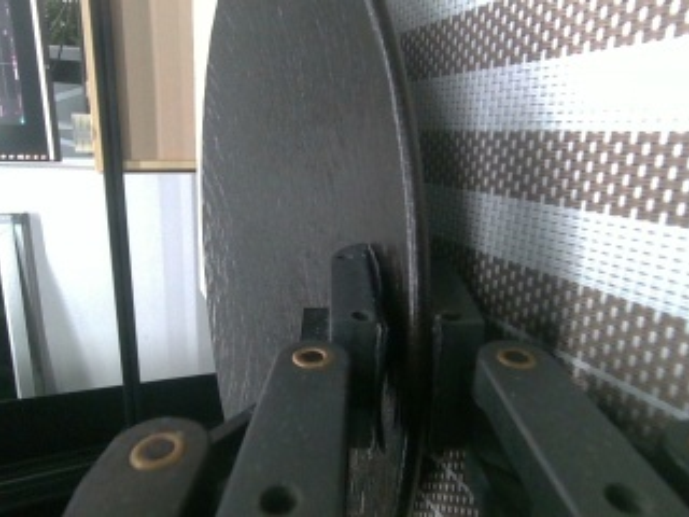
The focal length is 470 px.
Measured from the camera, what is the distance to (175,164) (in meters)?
1.319

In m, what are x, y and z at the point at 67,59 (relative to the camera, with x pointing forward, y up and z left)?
(1.524, 0.661, 0.919)

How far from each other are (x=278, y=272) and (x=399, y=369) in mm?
108

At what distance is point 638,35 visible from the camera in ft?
0.201

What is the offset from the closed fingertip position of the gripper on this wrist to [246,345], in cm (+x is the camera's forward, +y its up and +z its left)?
(10.2, -3.3, 5.3)

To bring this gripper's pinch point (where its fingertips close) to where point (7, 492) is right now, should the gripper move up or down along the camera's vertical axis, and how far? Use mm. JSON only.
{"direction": "down", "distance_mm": 494}

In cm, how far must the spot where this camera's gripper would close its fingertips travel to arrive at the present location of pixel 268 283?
8.5

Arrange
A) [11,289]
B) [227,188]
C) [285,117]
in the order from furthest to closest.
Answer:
[11,289], [227,188], [285,117]

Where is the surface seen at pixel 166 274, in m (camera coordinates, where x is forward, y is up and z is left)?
(1.374, -0.048, 0.526)

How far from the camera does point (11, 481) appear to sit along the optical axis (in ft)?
3.297

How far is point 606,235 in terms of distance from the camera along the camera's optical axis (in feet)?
0.222

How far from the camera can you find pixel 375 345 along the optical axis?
0.077 meters

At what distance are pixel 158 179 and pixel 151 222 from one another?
0.408ft

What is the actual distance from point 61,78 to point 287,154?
5.695 ft

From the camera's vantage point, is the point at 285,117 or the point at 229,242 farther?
the point at 229,242

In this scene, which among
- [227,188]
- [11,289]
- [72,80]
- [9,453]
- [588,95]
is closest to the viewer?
[588,95]

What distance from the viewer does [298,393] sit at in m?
0.063

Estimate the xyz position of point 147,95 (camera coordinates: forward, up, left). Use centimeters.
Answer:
(126.3, 44.4, 53.9)

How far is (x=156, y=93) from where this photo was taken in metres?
1.272

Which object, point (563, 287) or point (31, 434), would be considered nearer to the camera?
point (563, 287)

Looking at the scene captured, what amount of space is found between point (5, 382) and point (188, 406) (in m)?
0.510

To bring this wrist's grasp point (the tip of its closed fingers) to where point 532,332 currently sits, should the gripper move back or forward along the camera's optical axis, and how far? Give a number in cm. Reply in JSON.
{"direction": "back", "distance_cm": 3.7}

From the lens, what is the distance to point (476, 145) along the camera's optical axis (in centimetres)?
9.1

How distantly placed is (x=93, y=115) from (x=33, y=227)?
1.119 feet

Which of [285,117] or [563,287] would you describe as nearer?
[563,287]

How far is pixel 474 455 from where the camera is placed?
0.074 metres

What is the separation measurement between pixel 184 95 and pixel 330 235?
133.8 centimetres
